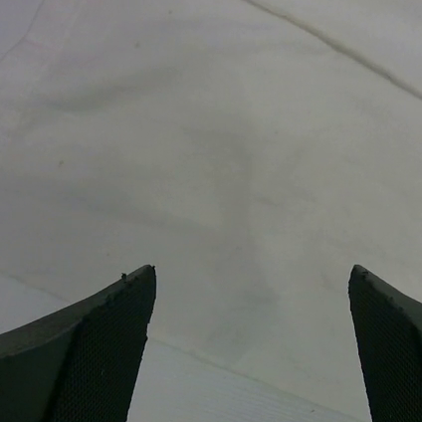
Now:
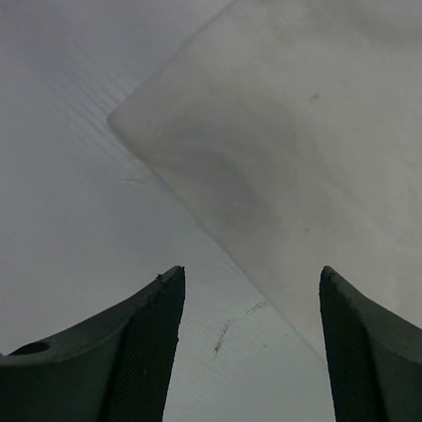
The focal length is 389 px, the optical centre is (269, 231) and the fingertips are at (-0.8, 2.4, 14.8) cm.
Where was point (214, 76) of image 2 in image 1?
out of view
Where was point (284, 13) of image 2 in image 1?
[7, 122]
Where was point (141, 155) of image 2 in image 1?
out of view
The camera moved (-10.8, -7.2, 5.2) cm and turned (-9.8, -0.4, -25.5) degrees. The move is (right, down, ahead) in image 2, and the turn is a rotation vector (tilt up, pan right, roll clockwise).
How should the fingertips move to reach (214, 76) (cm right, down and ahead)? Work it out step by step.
In image 1: out of view, so can't triangulate
Depth by eye ≈ 16.5 cm
Right of the camera = (x - centre x) · depth / focal length = (214 - 269) · 16.5 / 389 = -2.3 cm
Down from the camera = (y - centre y) · depth / focal length = (76 - 231) · 16.5 / 389 = -6.6 cm
Offset = (right, down, depth) - fingertips = (-2.3, -6.6, 16.5) - (-0.8, 2.4, 14.8) = (-1.5, -9.0, 1.7) cm
If I closed now, would that point be between the fingertips? no
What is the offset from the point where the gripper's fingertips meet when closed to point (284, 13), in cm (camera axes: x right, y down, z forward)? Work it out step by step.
In image 1: (7, 122)
Lens distortion: small
Corrected for the turn = (7, 122) rotated by (9.8, 0.4, 25.5) degrees = (81, -66)
Parallax in x = 81 - 284 = -203 px
Pixels from centre = 81 - 269 = -188 px
Depth = (focal length · move right - pixels from centre · move ahead) / parallax = (389 · (-10.8) - (-188) · 5.2) / (-203) = (-4201.2 - (-977.6)) / (-203) = -3223.6 / (-203) = 15.9 cm
Right of the camera = (x - centre x) · depth / focal length = (284 - 269) · 15.9 / 389 = 0.6 cm
Down from the camera = (y - centre y) · depth / focal length = (13 - 231) · 15.9 / 389 = -8.9 cm
Offset = (right, down, depth) - fingertips = (0.6, -8.9, 15.9) - (-0.8, 2.4, 14.8) = (1.4, -11.3, 1.1) cm
If I closed now, would that point be between the fingertips? no
